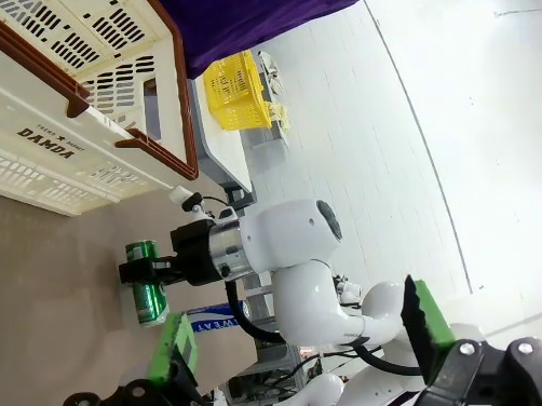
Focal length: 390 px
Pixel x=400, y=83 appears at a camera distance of 432 centimeters.
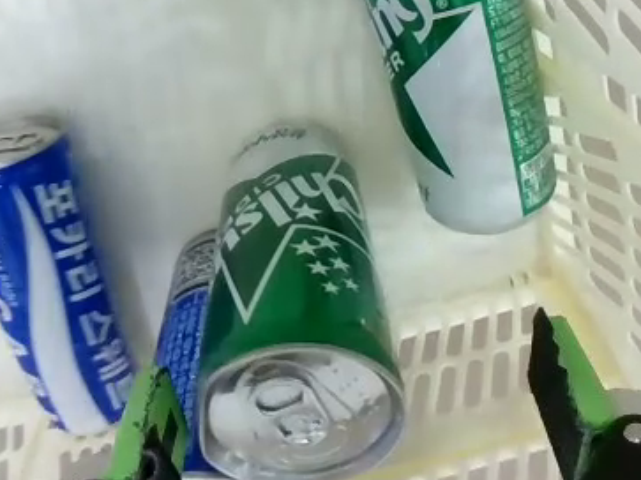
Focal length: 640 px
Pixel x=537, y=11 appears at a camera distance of 20 centimeters.
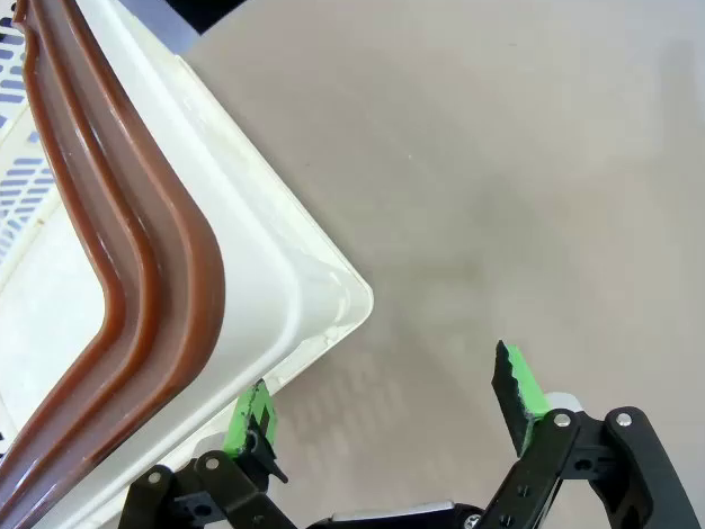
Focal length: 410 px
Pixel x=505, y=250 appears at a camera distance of 24 centimeters.
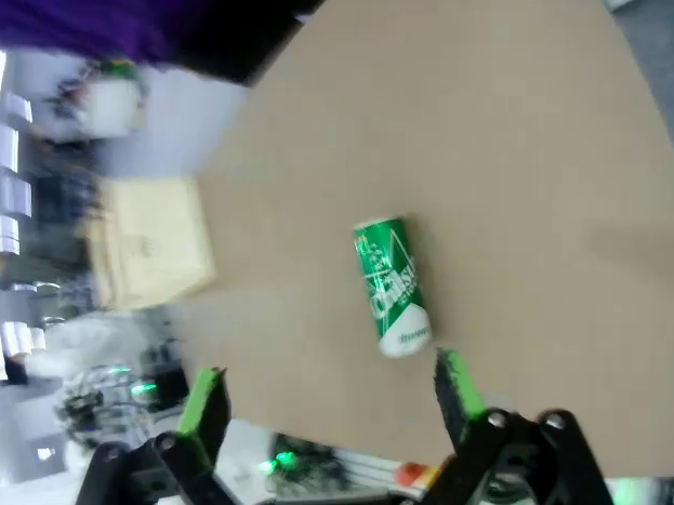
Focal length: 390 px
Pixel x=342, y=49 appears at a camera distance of 44 centimeters.
